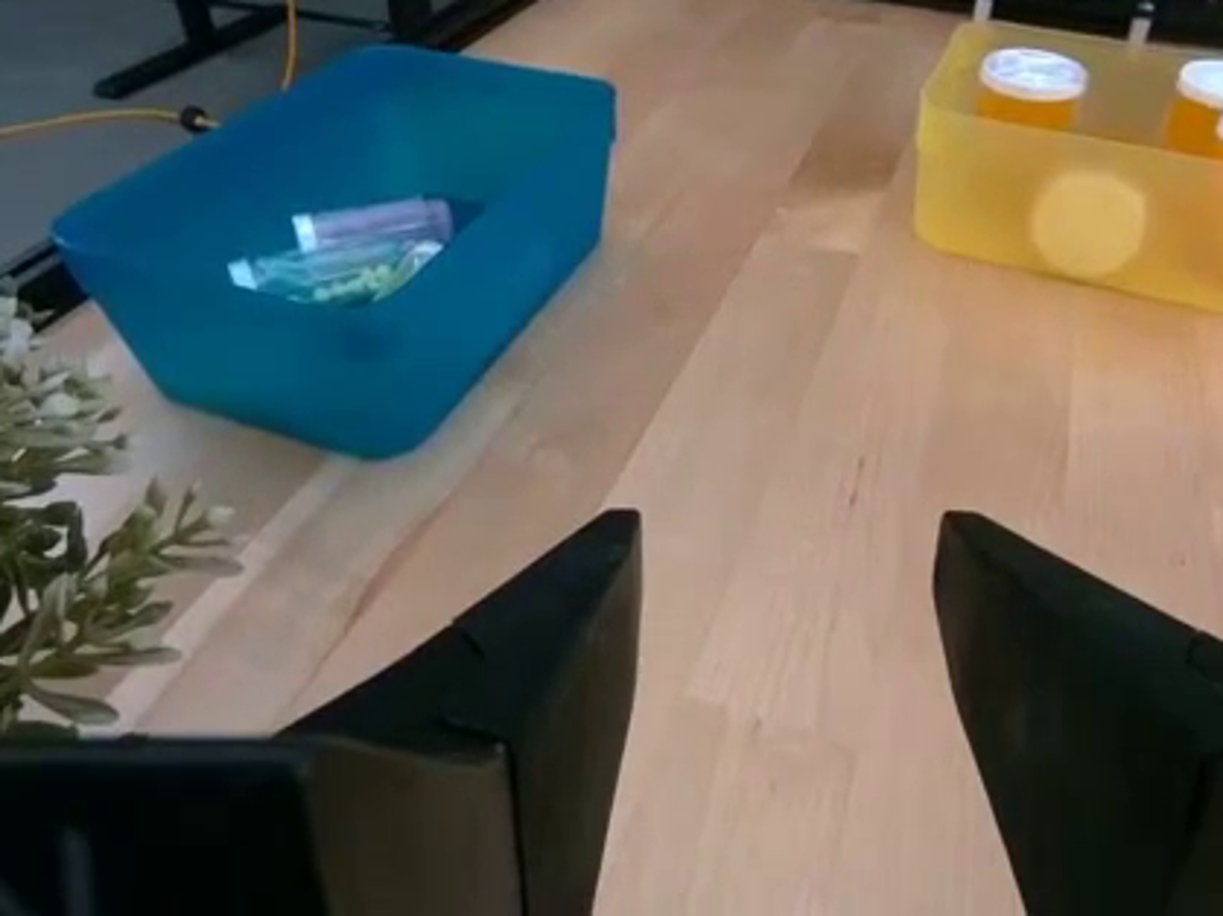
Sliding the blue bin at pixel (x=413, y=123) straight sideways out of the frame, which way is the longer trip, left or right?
right

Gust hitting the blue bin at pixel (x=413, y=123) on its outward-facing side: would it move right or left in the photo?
right

